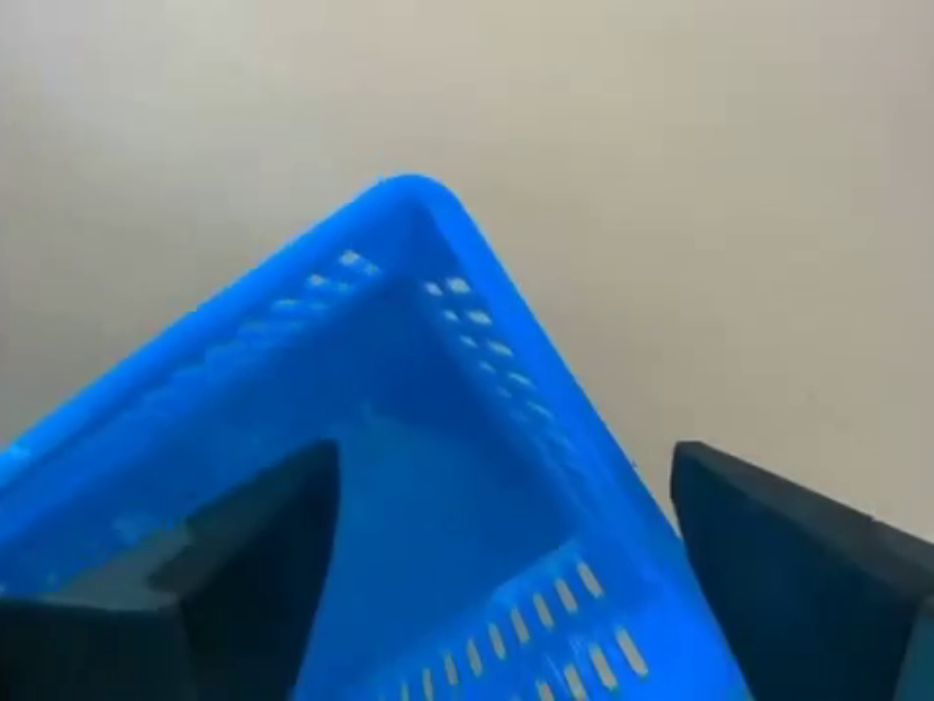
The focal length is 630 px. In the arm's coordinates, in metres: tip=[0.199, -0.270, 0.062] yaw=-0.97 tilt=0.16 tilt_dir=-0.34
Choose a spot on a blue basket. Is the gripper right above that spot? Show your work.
Blue basket: at (370, 448)
Going straight down, the gripper lands at: (467, 386)
Offset right in the image ≈ -0.025 m
Offset up in the image ≈ -0.015 m
Image right, in the arm's axes = (cos(yaw), sin(yaw)) = (cos(-0.97), sin(-0.97)) = (0.565, -0.825)
Image up, in the arm's axes = (-sin(yaw), cos(yaw)) = (0.825, 0.565)
Move = offset right · image right + offset up · image up = -0.025 · (0.565, -0.825) + (-0.015) · (0.825, 0.565) = (-0.026, 0.012) m
New position = tip + move = (0.199, -0.270) + (-0.026, 0.012) = (0.173, -0.258) m
Length of the move = √((-0.026)² + 0.012²) = 0.029 m
Lined up (within 0.02 m)? 0.029 ≥ 0.02, so no
